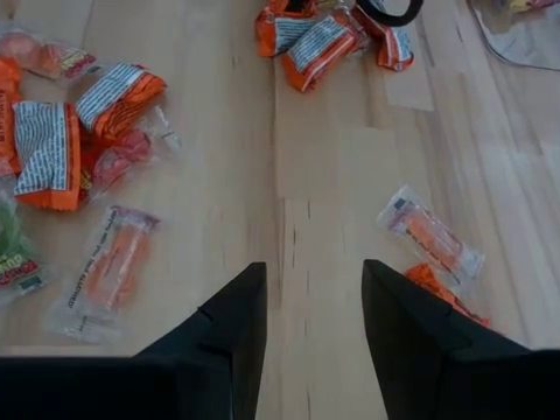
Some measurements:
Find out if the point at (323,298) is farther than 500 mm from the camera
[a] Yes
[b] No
[b]
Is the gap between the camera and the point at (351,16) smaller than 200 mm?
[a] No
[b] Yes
[a]
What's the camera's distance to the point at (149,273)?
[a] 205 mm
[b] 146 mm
[a]
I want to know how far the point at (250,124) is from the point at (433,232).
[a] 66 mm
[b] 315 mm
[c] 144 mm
[c]
